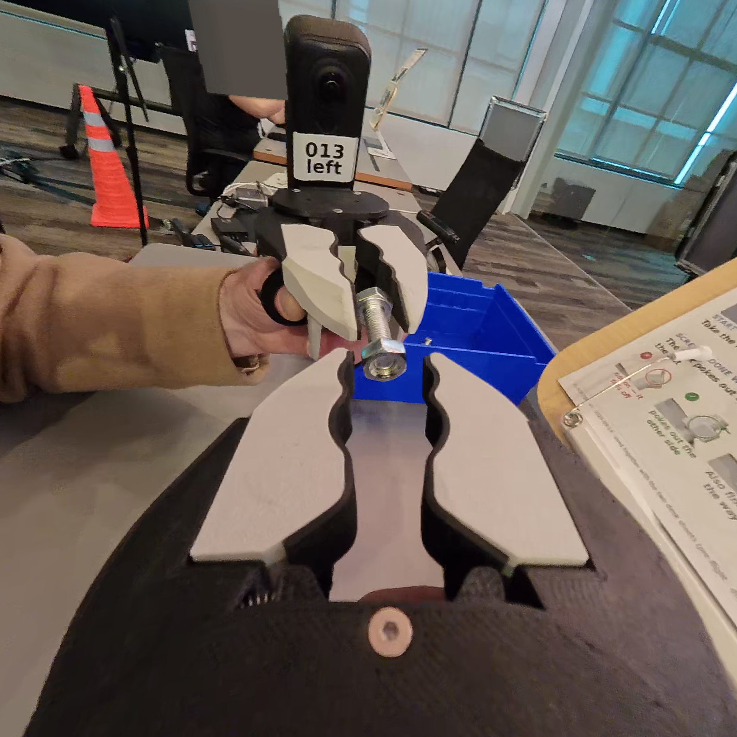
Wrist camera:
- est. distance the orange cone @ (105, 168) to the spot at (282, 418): 291 cm.
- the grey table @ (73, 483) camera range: 32 cm.
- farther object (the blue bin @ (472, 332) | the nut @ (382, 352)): The blue bin.
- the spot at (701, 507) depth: 18 cm.
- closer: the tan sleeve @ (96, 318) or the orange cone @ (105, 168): The tan sleeve.
